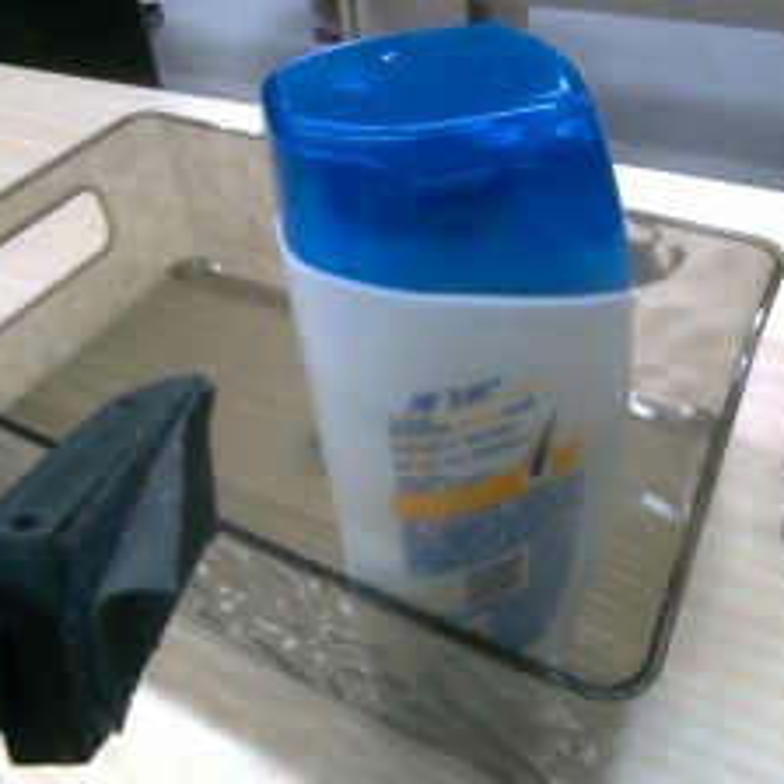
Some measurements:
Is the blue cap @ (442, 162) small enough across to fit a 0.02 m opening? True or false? false
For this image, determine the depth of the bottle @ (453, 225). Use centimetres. roughly 9.6 cm
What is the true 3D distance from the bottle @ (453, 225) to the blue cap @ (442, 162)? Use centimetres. roughly 0.9 cm
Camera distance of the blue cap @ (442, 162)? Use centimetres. roughly 9.0 cm
